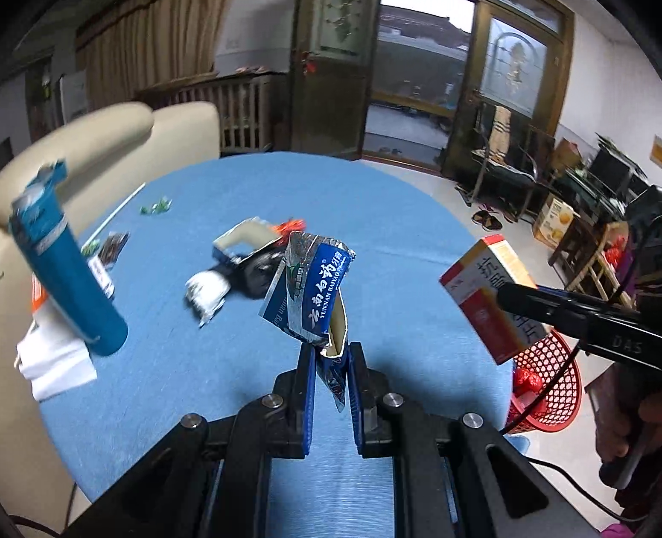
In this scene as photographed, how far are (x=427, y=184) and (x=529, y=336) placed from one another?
2371mm

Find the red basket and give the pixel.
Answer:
(558, 391)

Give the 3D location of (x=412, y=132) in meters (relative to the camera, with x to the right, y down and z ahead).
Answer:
(0.892, -1.502, 2.494)

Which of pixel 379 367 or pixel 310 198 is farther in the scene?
pixel 310 198

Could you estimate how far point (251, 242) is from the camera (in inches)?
11.71

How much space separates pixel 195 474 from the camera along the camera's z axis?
0.146 feet

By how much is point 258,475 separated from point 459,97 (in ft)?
9.294

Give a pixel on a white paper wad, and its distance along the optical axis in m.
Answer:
[206, 293], 0.276 m

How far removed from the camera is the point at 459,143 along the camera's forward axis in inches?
85.44

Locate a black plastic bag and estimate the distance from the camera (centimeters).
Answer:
(255, 270), 29.5 centimeters

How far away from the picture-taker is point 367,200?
53.2 cm

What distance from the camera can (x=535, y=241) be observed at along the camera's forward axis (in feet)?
5.792

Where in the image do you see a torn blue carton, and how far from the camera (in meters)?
[308, 285], 0.110 meters

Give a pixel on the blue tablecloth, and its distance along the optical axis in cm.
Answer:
(392, 229), 46.0 cm

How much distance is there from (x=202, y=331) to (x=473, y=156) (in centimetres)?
246.0

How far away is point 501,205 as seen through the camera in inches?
85.02

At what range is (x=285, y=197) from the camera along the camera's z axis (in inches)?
20.08

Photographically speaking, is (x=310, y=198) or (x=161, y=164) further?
(x=161, y=164)

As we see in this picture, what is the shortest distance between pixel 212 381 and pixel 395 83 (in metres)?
2.781

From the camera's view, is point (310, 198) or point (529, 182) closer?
point (310, 198)

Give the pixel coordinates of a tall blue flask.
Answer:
(65, 264)

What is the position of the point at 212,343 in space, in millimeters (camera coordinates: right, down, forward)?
(-130, 81, 260)

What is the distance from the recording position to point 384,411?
71 millimetres
